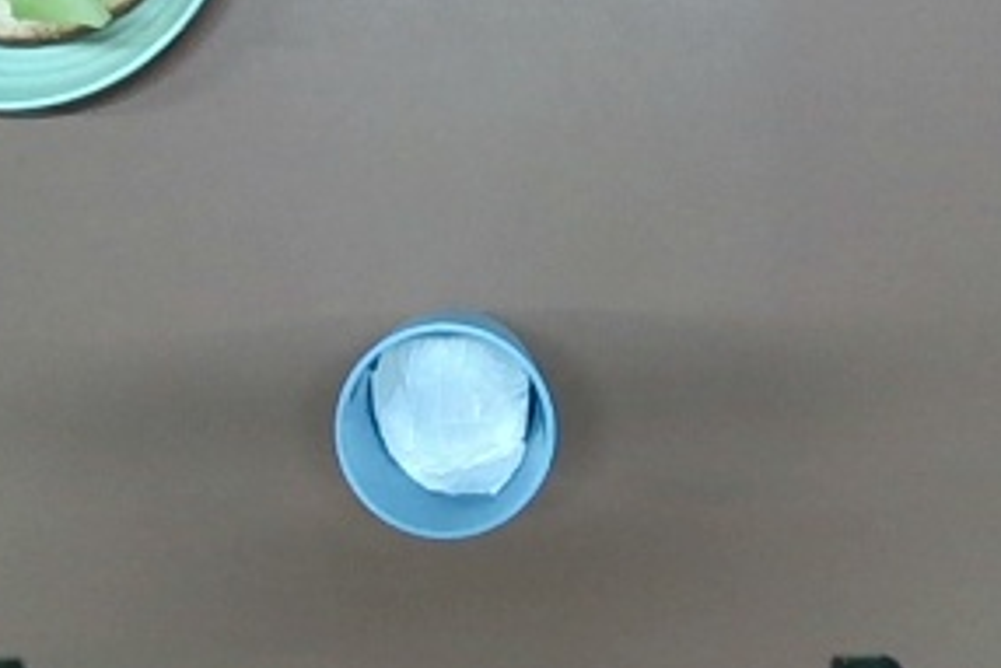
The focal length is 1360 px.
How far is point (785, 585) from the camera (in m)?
0.597
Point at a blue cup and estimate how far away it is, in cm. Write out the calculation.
Location: (425, 512)
Edges: (337, 424), (554, 424)
Span in pixels = 554 − 337 = 217 px
Physical span ≈ 8.9 cm
Distance = focal length × physical span / span in pixels = 1360 × 8.9 / 217 = 55.8 cm
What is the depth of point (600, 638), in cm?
59.9
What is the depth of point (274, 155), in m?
0.584
